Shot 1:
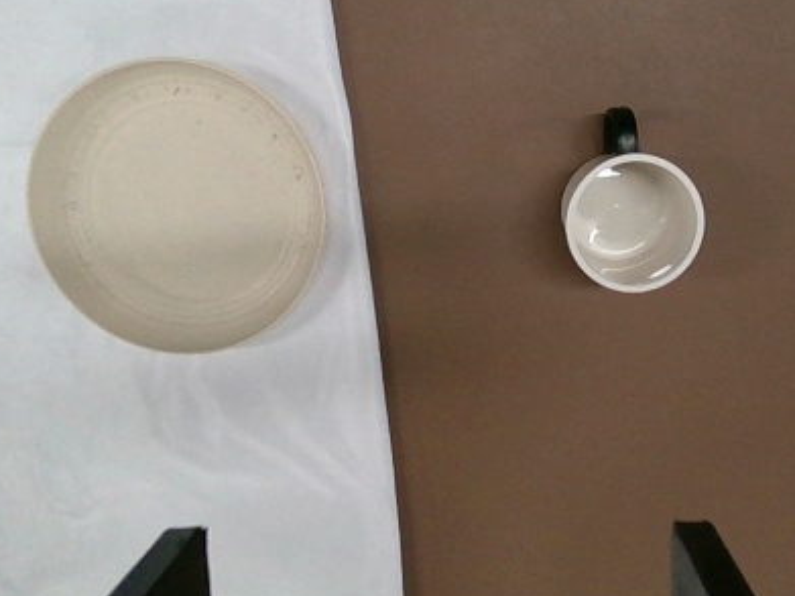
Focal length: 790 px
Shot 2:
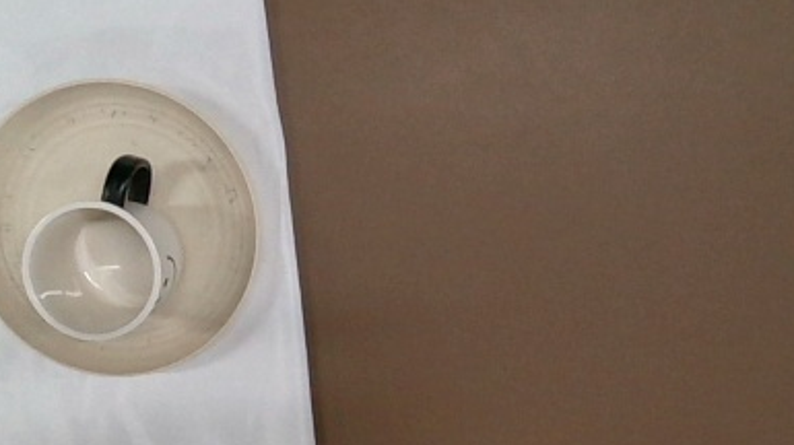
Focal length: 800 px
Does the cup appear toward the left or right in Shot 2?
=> Left.
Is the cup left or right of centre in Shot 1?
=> Right.
